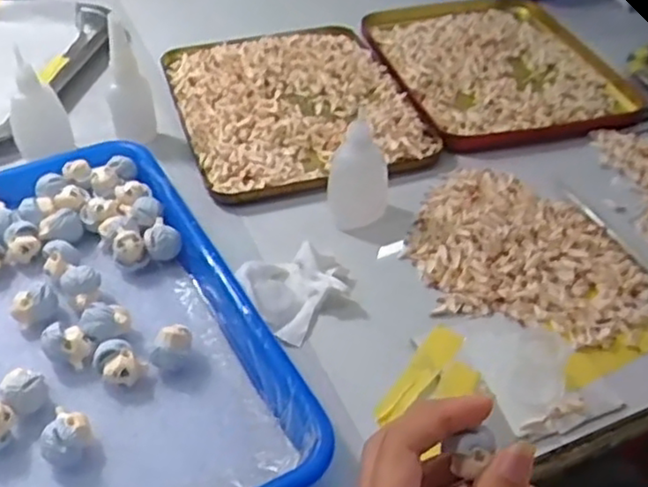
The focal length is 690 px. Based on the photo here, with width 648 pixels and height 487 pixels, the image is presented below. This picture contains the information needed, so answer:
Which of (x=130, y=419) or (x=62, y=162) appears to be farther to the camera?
(x=62, y=162)

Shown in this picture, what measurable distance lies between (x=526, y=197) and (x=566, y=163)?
7.7 centimetres

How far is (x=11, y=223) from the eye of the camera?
470 mm

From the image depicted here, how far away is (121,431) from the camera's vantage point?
375 mm

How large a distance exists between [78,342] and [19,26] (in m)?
0.468

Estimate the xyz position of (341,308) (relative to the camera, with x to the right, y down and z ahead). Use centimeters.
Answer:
(1.2, 4.3, 45.6)

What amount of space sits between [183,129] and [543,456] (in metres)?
0.386

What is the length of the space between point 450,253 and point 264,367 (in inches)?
6.36

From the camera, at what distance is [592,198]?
542 millimetres

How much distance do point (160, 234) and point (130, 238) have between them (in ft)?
0.063

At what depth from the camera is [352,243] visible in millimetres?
499

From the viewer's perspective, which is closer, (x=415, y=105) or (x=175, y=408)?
(x=175, y=408)

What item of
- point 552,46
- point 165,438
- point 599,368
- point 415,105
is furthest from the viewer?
point 552,46

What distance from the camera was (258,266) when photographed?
1.507 ft

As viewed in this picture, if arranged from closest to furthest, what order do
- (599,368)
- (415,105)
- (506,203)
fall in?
(599,368) → (506,203) → (415,105)

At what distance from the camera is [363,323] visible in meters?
0.448

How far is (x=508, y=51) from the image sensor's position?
2.292 ft

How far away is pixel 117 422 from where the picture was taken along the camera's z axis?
0.379 metres

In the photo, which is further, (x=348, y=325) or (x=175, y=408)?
(x=348, y=325)

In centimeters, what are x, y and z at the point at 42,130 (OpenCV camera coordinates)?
(-22.4, -9.0, 54.8)

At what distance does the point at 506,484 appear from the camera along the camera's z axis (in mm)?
274

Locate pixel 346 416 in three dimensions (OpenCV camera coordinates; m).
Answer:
(0.013, 0.100, 0.397)

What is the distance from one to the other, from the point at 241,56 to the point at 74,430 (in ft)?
1.378
